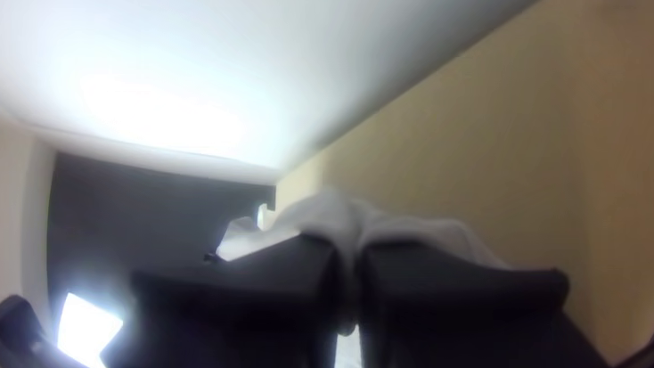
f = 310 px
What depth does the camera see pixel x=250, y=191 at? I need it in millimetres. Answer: 1844
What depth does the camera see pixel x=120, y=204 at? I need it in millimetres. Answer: 1554
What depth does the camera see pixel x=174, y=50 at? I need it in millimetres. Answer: 452
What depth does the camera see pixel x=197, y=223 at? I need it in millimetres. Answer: 1713
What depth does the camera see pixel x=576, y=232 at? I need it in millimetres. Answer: 146
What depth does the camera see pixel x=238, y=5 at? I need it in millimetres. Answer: 347
